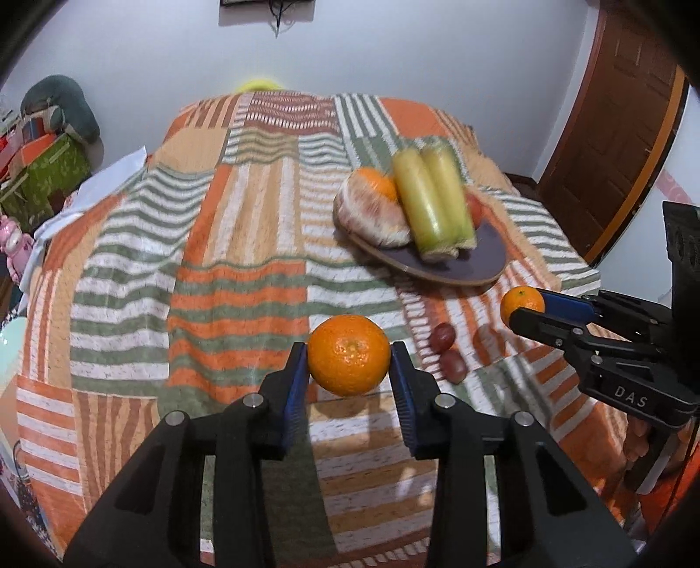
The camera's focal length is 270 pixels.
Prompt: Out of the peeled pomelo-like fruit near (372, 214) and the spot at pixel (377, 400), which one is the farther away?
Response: The peeled pomelo-like fruit near (372, 214) is farther.

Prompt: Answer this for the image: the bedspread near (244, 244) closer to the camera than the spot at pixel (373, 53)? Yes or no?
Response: yes

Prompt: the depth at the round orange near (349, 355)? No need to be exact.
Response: Maybe 10 cm.

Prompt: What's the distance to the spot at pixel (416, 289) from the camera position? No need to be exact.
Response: Roughly 23 cm from the viewpoint.

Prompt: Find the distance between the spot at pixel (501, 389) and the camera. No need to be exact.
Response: It's 17 cm away.

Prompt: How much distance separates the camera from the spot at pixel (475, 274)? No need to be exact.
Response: Roughly 23 cm.

